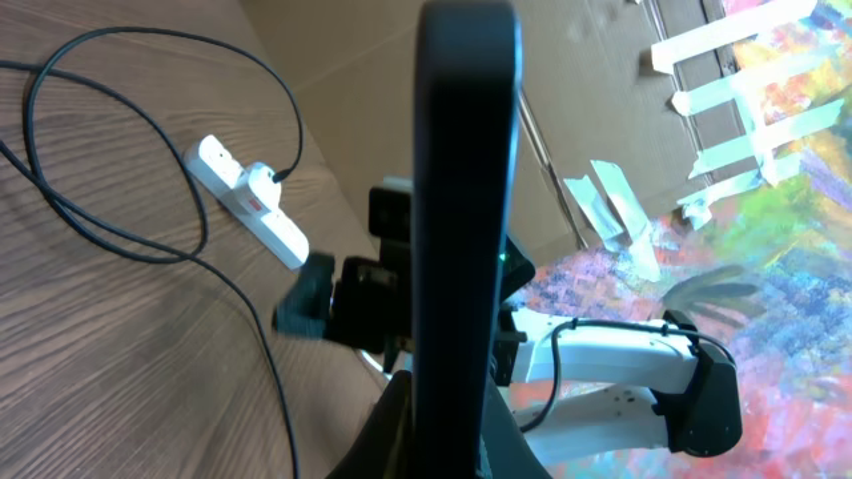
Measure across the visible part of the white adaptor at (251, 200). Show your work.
Physical size ≈ 6.0 cm
Opposite edges: (236, 216), (271, 181)
Size in the image = √((271 - 236)² + (216 - 181)²) = 49 px
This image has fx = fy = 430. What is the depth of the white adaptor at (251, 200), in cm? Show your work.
Distance from the camera = focal length · physical size / size in the image = 430 · 6.0 / 49 = 52.7 cm
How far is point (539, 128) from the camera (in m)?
0.926
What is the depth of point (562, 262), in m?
1.023
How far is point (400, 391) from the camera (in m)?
0.079
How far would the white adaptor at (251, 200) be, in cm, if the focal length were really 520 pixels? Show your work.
Distance from the camera = focal length · physical size / size in the image = 520 · 6.0 / 49 = 63.7 cm
